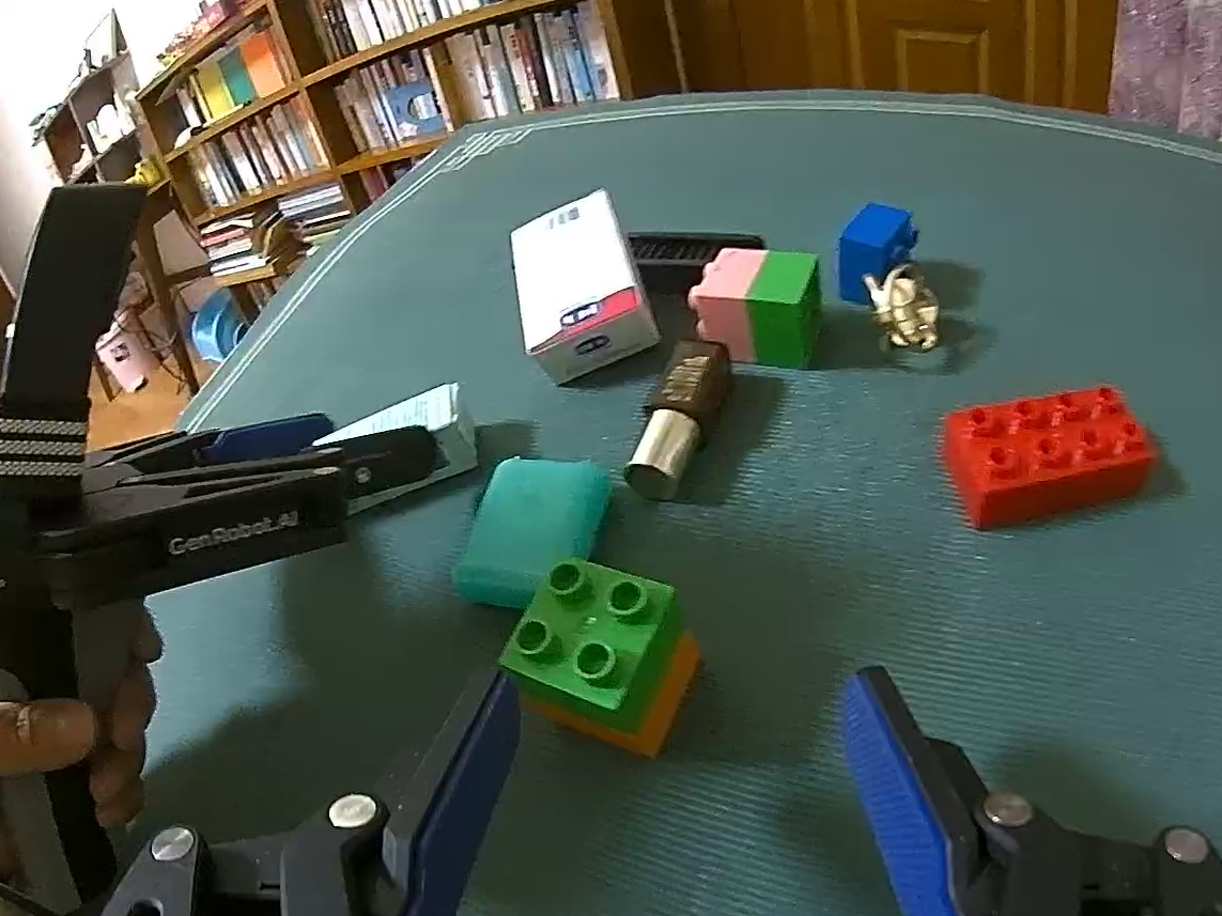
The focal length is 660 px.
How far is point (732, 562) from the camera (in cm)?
19.1
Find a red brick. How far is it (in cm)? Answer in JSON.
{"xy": [1050, 451], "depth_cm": 17.2}
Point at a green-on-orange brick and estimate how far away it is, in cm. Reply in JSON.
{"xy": [601, 649], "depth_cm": 13.7}
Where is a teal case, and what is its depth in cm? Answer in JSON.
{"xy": [537, 531], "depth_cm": 19.2}
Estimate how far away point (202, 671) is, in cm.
20.1
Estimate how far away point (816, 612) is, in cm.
17.7
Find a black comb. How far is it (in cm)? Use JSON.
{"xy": [692, 248], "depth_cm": 27.2}
